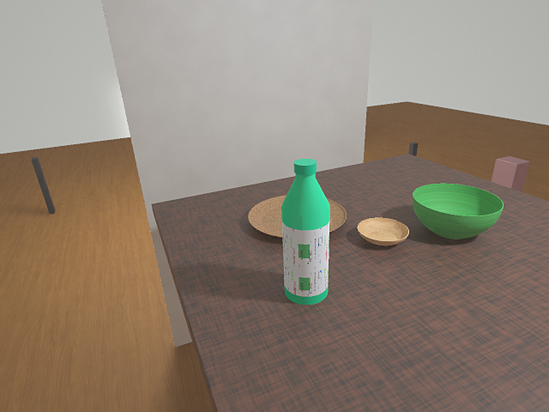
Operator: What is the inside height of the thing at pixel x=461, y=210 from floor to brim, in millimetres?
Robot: 66 mm.
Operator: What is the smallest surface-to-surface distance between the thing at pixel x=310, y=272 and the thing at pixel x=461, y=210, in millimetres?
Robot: 233 mm.
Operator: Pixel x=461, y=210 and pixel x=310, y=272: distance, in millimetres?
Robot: 417 mm.
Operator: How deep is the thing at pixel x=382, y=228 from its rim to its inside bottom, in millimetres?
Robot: 20 mm.
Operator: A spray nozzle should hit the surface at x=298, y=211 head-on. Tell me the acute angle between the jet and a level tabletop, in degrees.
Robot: 26 degrees.
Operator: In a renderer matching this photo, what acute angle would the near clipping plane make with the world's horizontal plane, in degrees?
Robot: 65 degrees.
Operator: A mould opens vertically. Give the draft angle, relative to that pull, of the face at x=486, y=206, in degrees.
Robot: 20 degrees.
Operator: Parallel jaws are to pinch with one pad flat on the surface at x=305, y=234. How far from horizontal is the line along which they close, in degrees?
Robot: 0 degrees.
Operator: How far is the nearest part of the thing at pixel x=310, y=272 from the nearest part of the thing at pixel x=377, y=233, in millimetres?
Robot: 134 mm.
